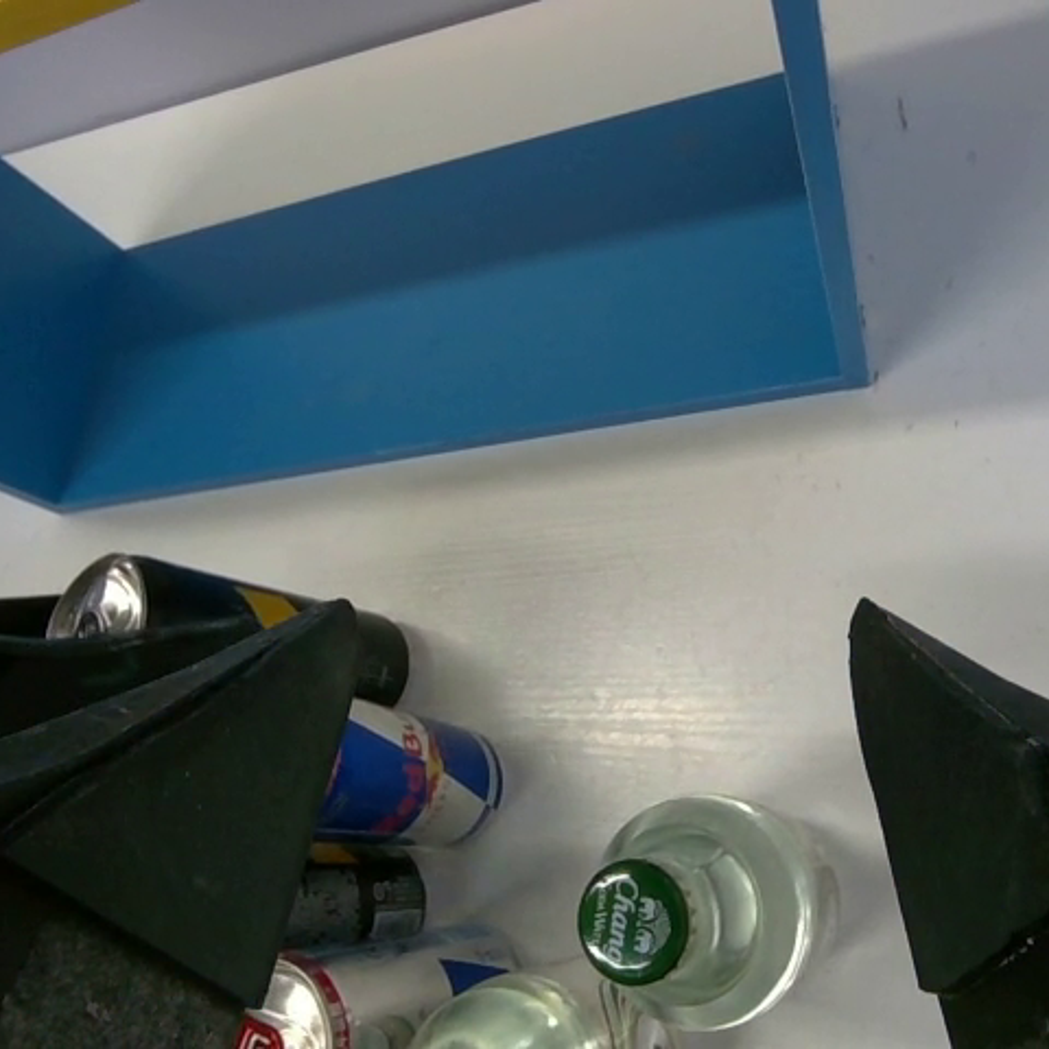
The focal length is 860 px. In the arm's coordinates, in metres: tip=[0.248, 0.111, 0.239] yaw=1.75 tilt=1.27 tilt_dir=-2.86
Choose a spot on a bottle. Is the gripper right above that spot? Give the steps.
Bottle: at (706, 912)
Where the gripper would land: (811, 765)
Offset right in the picture ~ -0.004 m
Offset up in the picture ~ -0.049 m
Picture right, in the arm's axes = (cos(yaw), sin(yaw)) = (cos(1.75), sin(1.75)) = (-0.178, 0.984)
Picture up, in the arm's axes = (-sin(yaw), cos(yaw)) = (-0.984, -0.178)
Move = offset right * picture right + offset up * picture up = -0.004 * (-0.178, 0.984) + (-0.049) * (-0.984, -0.178) = (0.049, 0.005) m
Target = tip + move = (0.248, 0.111) + (0.049, 0.005) = (0.297, 0.116) m
Length of the move = sqrt(0.049**2 + 0.005**2) = 0.049 m
Lined up (within 0.02 m)? 0.049 >= 0.02, so no
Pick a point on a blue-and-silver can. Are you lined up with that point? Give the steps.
Blue-and-silver can: at (416, 781)
Where the gripper would land: (811, 765)
Offset right in the picture ~ -0.138 m
Offset up in the picture ~ -0.009 m
Picture right, in the arm's axes = (cos(yaw), sin(yaw)) = (cos(1.75), sin(1.75)) = (-0.178, 0.984)
Picture up, in the arm's axes = (-sin(yaw), cos(yaw)) = (-0.984, -0.178)
Move = offset right * picture right + offset up * picture up = -0.138 * (-0.178, 0.984) + (-0.009) * (-0.984, -0.178) = (0.033, -0.134) m
Target = tip + move = (0.248, 0.111) + (0.033, -0.134) = (0.281, -0.023) m
Length of the move = sqrt(0.033**2 + (-0.134)**2) = 0.138 m
Lined up (within 0.02 m)? 0.138 >= 0.02, so no
